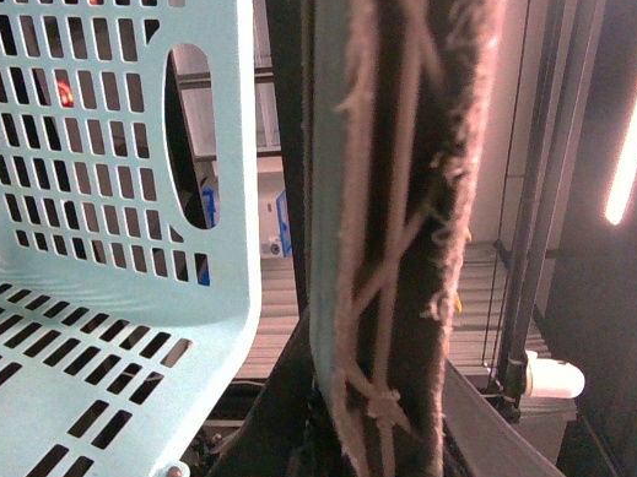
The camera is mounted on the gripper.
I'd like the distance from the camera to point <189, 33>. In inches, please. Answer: 9.2 inches
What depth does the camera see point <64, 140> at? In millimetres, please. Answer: 285 millimetres
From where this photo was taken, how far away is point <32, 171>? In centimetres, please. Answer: 30.8 centimetres
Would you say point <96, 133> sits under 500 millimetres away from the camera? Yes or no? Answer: yes
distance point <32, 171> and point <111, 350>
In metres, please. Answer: 0.128 metres
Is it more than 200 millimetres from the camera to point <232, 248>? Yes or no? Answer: yes
